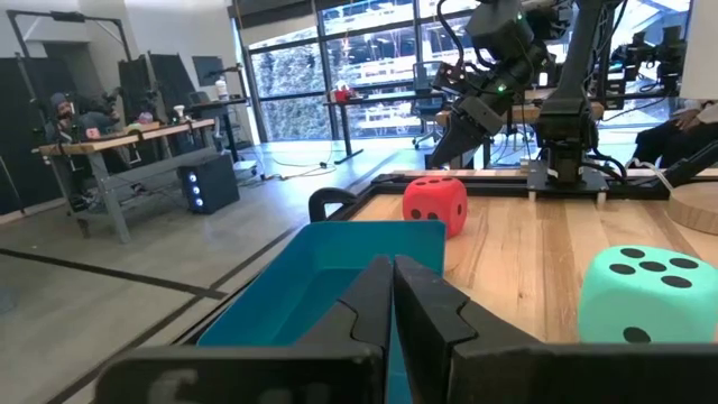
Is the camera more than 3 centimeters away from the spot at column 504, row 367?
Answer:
Yes.
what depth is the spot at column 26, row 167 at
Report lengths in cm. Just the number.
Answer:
408.3
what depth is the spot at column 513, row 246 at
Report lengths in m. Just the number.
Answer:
0.505
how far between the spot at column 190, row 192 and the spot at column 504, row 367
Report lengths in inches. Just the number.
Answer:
151.3
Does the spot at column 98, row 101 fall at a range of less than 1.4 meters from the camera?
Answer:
No.
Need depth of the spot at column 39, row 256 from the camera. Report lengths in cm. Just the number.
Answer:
302.2
